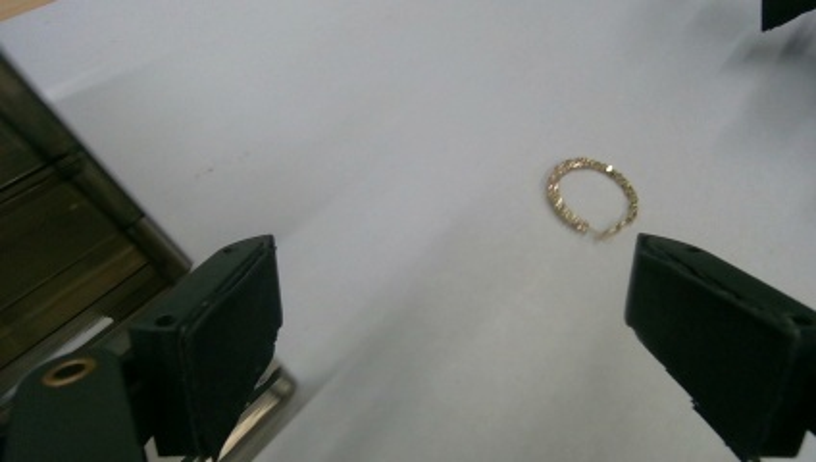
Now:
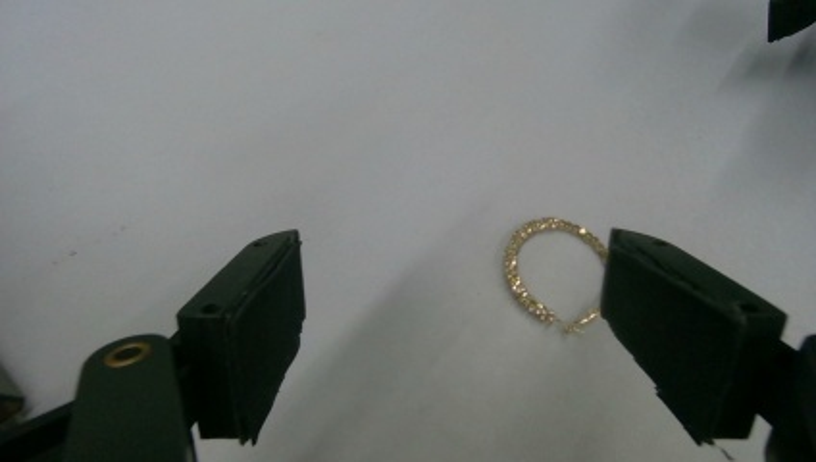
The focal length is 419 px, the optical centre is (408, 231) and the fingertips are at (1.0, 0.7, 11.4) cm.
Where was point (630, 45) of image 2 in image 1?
[644, 34]
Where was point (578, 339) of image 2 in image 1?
[608, 245]
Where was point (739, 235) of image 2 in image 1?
[736, 179]
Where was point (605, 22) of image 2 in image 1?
[622, 16]
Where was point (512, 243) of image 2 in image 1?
[553, 175]
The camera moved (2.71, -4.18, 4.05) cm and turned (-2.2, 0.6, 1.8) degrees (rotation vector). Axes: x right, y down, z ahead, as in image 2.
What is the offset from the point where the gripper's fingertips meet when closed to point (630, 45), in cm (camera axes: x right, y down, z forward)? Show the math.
Match in image 1: (644, 34)
Lens distortion: small
With the camera's turn undone = (644, 34) rotated by (2.2, -0.6, -1.8) degrees = (636, 8)
Parallax in y = 8 - 45 = -37 px
Pixels from centre = 8 - 231 = -223 px
Depth = (focal length * move down - pixels from centre * move ahead) / parallax = (419 * (-4.18) - (-223) * 4.05) / (-37) = (-1751.42 - (-903.15)) / (-37) = -848.27 / (-37) = 22.9 cm
Right of the camera ≈ 12.3 cm
Down from the camera ≈ -10.3 cm
Offset = (right, down, depth) - fingertips = (12.3, -10.3, 22.9) - (1.0, 0.7, 11.4) = (11.3, -11.0, 11.5) cm
Between the fingers? no
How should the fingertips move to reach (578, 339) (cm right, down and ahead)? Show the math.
Match in image 1: (608, 245)
Lens distortion: small
With the camera's turn undone = (608, 245) rotated by (2.2, -0.6, -1.8) degrees = (603, 223)
Parallax in y = 223 - 339 = -116 px
Pixels from centre = 223 - 231 = -8 px
Depth = (focal length * move down - pixels from centre * move ahead) / parallax = (419 * (-4.18) - (-8) * 4.05) / (-116) = (-1751.42 - (-32.4)) / (-116) = -1719.02 / (-116) = 14.8 cm
Right of the camera = (x - centre x) * depth / focal length = (578 - 408) * 14.8 / 419 = 6.0 cm
Down from the camera = (y - centre y) * depth / focal length = (339 - 231) * 14.8 / 419 = 3.8 cm
Offset = (right, down, depth) - fingertips = (6.0, 3.8, 14.8) - (1.0, 0.7, 11.4) = (5.0, 3.1, 3.4) cm
Between the fingers? no
